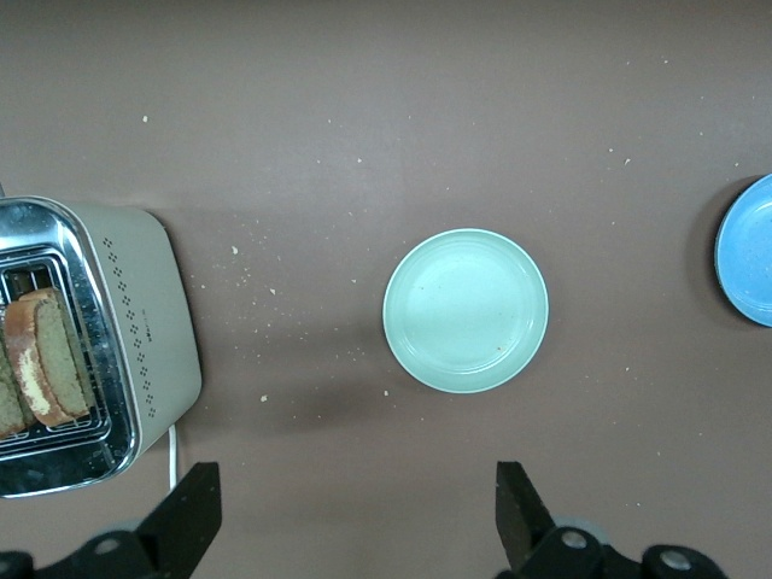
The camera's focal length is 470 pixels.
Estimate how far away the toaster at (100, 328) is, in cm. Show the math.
Actual size ≈ 24.3 cm
Edge pixels: (100, 205), (100, 480)
Apparent size = 480 - 205 = 275 px
Distance = focal length · actual size / apparent size = 470 · 24.3 / 275 = 41.5 cm
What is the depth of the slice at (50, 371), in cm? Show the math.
Actual size ≈ 9.9 cm
Edge pixels: (24, 296), (67, 421)
Apparent size = √((67 - 24)² + (421 - 296)²) = 132 px
Distance = focal length · actual size / apparent size = 470 · 9.9 / 132 = 35.2 cm
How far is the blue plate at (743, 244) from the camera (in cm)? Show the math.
Actual size ≈ 14.9 cm
Edge pixels: (743, 192), (743, 314)
Apparent size = 314 - 192 = 122 px
Distance = focal length · actual size / apparent size = 470 · 14.9 / 122 = 57.4 cm
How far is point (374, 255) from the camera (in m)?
0.563
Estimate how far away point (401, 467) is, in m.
0.601
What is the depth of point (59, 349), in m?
0.360
